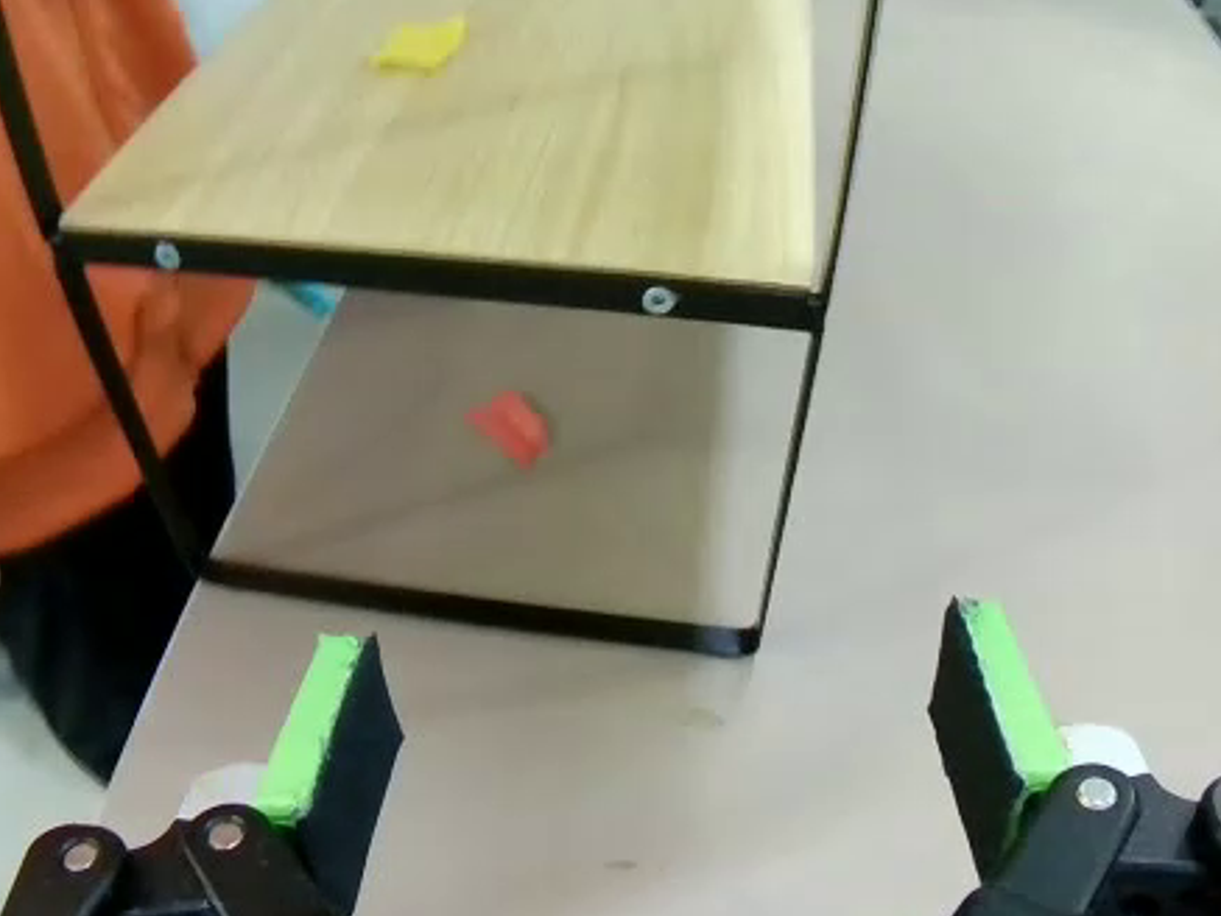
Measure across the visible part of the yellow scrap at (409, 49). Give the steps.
True size: about 2.8 cm
Edge pixels: (377, 54), (463, 43)
Size in the image = sqrt((463 - 377)^2 + (54 - 43)^2) = 87 px
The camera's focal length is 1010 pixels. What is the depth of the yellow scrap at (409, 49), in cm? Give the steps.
Depth = focal length * true size / size in the image = 1010 * 2.8 / 87 = 32.5 cm
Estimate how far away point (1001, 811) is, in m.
0.100
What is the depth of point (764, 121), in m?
0.276
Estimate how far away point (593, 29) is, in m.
0.317
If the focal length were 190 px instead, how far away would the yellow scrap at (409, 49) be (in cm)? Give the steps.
Depth = focal length * true size / size in the image = 190 * 2.8 / 87 = 6.1 cm
